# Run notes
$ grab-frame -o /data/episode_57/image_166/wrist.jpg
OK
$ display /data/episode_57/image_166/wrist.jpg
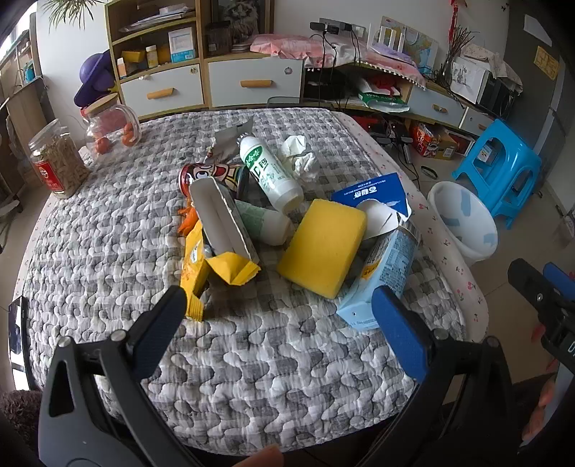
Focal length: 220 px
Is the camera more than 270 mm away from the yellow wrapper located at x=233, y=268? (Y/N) N
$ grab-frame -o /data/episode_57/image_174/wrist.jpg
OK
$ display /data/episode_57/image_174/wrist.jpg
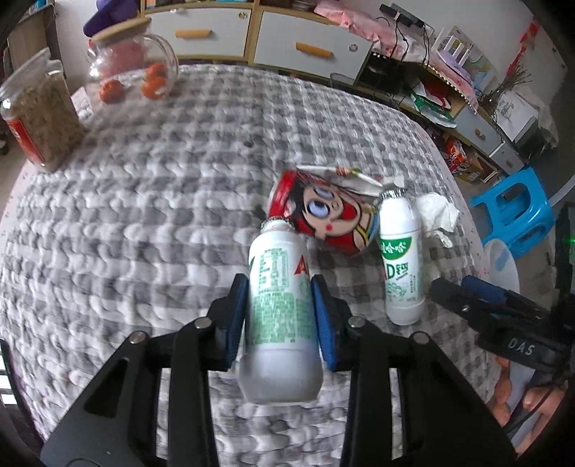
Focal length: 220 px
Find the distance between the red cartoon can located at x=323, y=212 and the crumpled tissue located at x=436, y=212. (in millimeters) About 113 mm
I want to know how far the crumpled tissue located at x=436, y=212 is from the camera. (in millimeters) About 165 mm
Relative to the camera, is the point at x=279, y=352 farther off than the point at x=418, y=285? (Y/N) N
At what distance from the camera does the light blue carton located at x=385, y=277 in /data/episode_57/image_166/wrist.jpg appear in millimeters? About 165 mm
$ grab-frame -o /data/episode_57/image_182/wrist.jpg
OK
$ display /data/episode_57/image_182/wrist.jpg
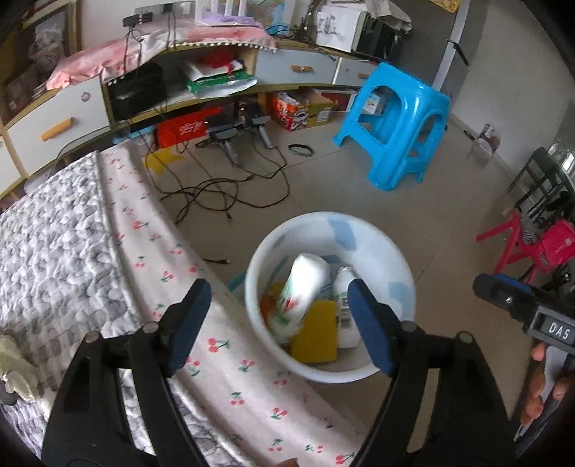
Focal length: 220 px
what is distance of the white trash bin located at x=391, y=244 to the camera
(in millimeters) About 242 mm
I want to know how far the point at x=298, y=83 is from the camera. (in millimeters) About 861 mm
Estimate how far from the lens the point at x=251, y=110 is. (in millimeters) About 802 mm
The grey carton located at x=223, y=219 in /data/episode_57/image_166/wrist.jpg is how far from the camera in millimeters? About 176 mm
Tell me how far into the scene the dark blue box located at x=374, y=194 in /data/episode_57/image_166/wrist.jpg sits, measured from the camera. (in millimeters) About 228 mm
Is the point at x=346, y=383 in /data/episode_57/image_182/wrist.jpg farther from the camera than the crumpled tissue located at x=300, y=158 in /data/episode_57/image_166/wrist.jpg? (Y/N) Y
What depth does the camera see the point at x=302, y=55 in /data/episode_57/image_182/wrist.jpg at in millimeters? About 740 mm
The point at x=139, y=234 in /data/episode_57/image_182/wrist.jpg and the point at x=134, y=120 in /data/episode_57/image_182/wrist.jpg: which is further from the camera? The point at x=134, y=120 in /data/episode_57/image_182/wrist.jpg
